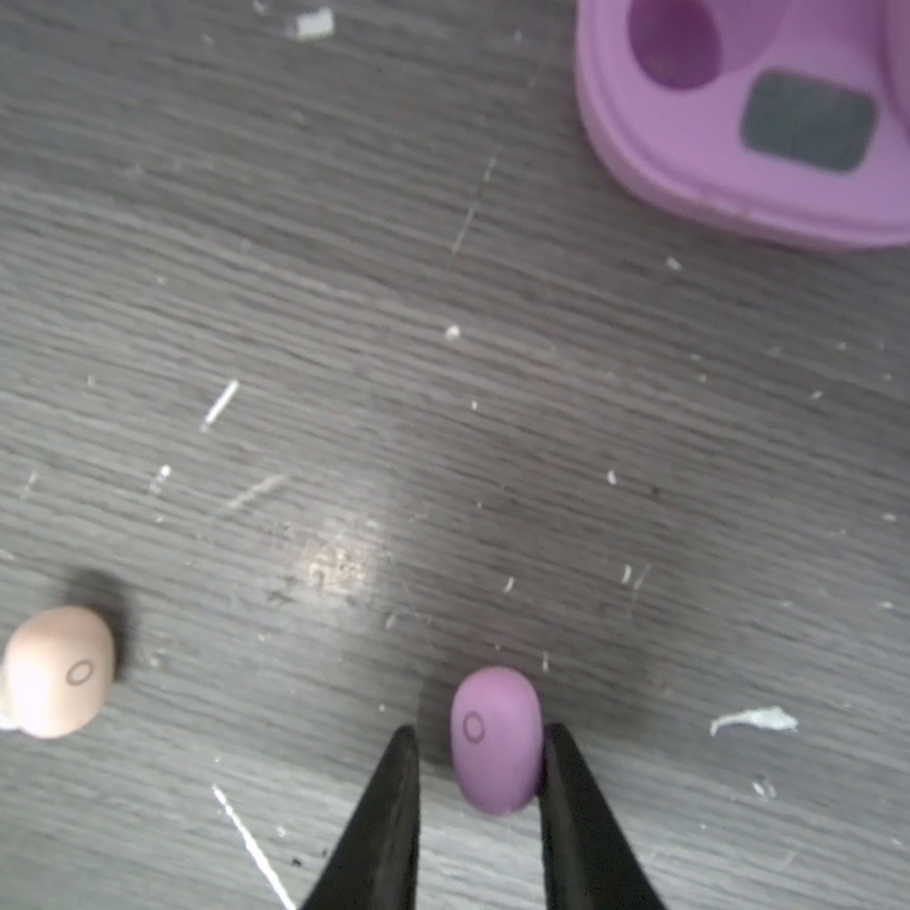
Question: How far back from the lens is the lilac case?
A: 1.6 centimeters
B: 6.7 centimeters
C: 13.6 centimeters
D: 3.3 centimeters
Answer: B: 6.7 centimeters

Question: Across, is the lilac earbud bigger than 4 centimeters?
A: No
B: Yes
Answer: A: No

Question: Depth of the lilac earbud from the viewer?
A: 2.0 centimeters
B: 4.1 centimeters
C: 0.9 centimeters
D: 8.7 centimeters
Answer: D: 8.7 centimeters

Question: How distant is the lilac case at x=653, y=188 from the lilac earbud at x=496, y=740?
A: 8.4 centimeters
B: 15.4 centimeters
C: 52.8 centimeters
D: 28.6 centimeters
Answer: A: 8.4 centimeters

